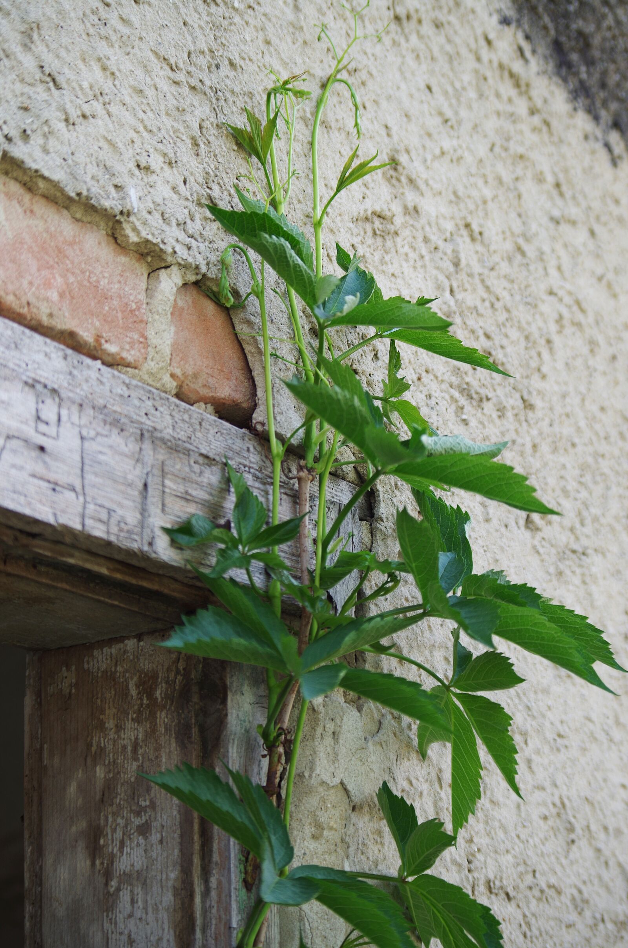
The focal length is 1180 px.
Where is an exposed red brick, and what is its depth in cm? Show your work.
Position in the image: (210, 358)
Edge pixels: (181, 286), (237, 424)
Span in pixels = sqrt((237 - 181)**2 + (424 - 286)**2) = 149 px
Physical span ~ 9.8 cm
Depth = focal length * physical span / span in pixels = 1180 * 9.8 / 149 = 77.6 cm
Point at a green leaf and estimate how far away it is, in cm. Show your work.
Position in the image: (473, 479)
Edge pixels: (396, 467), (555, 511)
Span in pixels = sqrt((555 - 396)**2 + (511 - 467)**2) = 165 px
Physical span ~ 8.9 cm
Depth = focal length * physical span / span in pixels = 1180 * 8.9 / 165 = 63.6 cm
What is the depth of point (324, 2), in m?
0.95
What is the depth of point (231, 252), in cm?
79.8
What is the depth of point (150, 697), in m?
0.75
